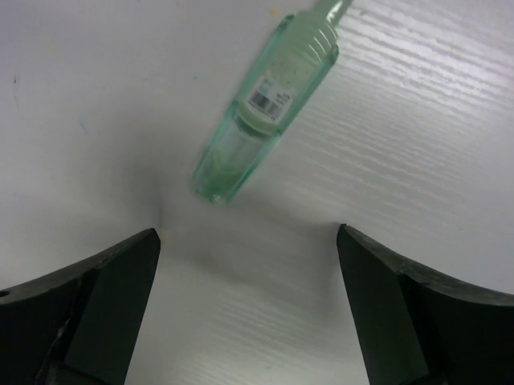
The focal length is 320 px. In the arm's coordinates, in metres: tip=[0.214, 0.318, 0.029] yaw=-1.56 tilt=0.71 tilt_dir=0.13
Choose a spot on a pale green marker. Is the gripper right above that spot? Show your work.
Pale green marker: pixel (300, 54)
Spot straight below the gripper: (248, 233)
Error right in the picture ≈ 0.025 m
Error up in the picture ≈ 0.080 m
Picture right, in the arm's axes = (cos(yaw), sin(yaw)) = (cos(-1.56), sin(-1.56)) = (0.011, -1.000)
Picture up, in the arm's axes = (-sin(yaw), cos(yaw)) = (1.000, 0.011)
Move = error right * picture right + error up * picture up = 0.025 * (0.011, -1.000) + 0.080 * (1.000, 0.011) = (0.080, -0.024) m
New position = tip + move = (0.214, 0.318) + (0.080, -0.024) = (0.294, 0.294) m
Length of the move = sqrt(0.080^2 + (-0.024)^2) = 0.084 m
Lined up (within 0.02 m)? 0.084 >= 0.02, so no
